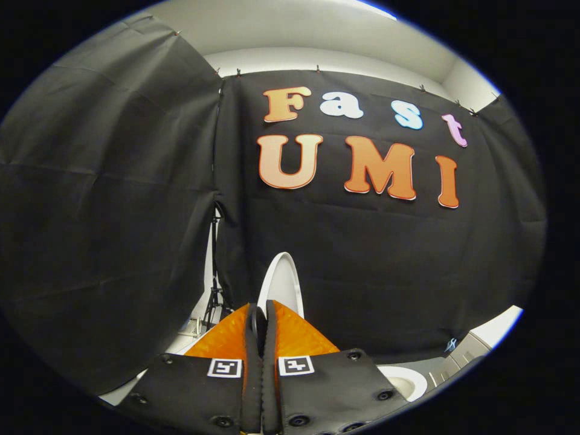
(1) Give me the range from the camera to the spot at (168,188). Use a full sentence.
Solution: The estimated depth of the spot at (168,188) from the camera is 0.708 meters.
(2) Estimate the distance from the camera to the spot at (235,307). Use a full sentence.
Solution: The spot at (235,307) lies at roughly 1.110 meters from the camera.
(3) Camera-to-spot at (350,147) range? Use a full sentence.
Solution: From where the picture was taken, the spot at (350,147) is about 0.932 meters away.
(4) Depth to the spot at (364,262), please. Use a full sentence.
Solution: Along the camera's viewing axis, the spot at (364,262) is 0.902 meters out.
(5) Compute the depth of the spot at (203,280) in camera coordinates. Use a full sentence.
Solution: Measured from the camera, the spot at (203,280) is 0.968 meters away.
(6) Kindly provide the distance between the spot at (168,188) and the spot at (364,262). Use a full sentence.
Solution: The real-world distance between the spot at (168,188) and the spot at (364,262) is approximately 0.974 meters.
